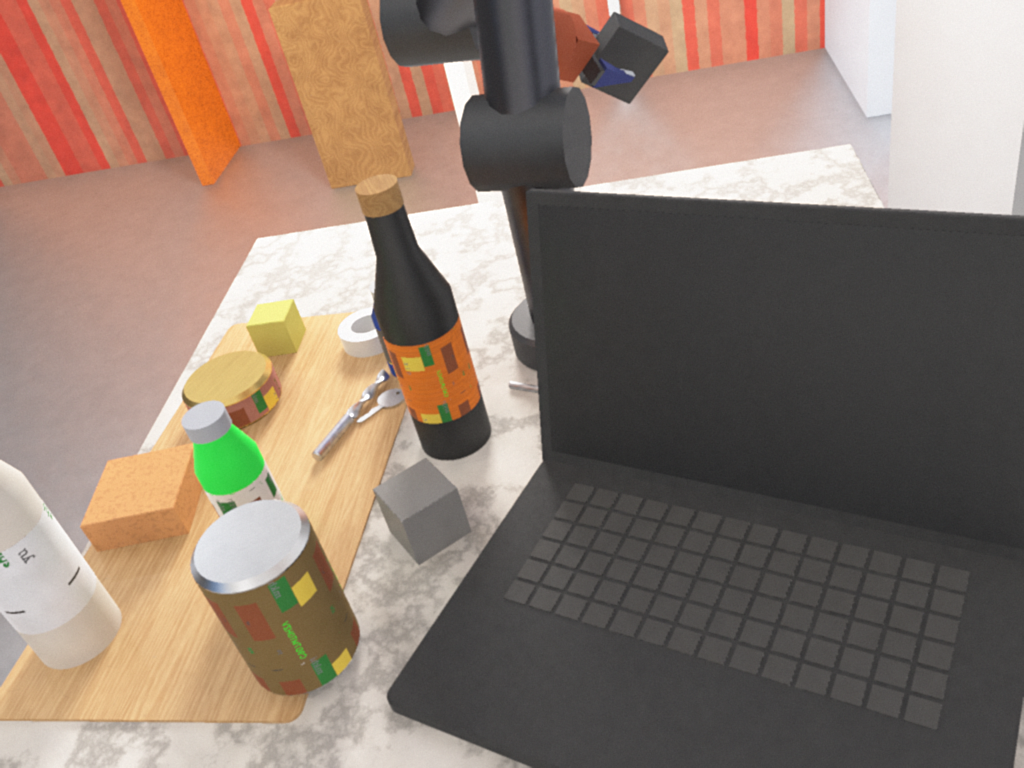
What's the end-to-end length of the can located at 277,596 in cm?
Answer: Roughly 12.6 centimeters.
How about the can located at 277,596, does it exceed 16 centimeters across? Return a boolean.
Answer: False
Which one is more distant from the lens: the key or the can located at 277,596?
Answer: The key.
